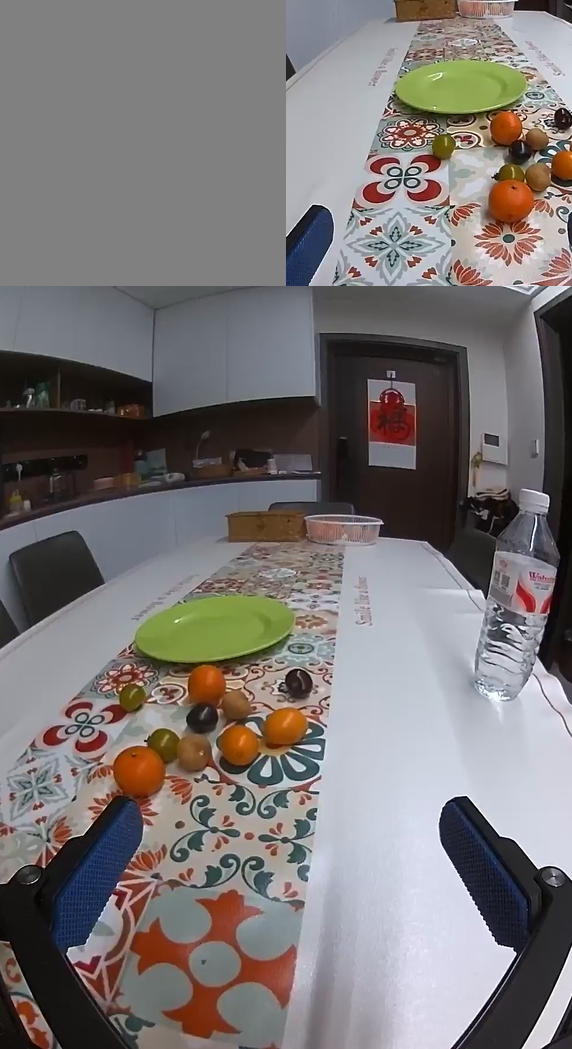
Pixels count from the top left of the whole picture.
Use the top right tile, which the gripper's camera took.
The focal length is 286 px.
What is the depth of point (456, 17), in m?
1.17
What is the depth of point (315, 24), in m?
1.65
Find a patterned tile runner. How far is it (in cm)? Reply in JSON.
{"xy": [407, 248], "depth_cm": 22.9}
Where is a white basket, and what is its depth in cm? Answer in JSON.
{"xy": [486, 5], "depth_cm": 109.9}
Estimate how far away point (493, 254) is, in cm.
21.8
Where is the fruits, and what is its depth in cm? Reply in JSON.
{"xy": [527, 154], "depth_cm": 30.7}
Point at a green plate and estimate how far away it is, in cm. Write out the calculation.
Location: (461, 85)
Opposite edges: (394, 91), (527, 83)
Span in the image = √((527 − 394)² + (91 − 83)²) = 133 px
Actual span ≈ 22.1 cm
Depth = focal length × actual span ÷ span in the image = 286 × 22.1 ÷ 133 = 47.5 cm
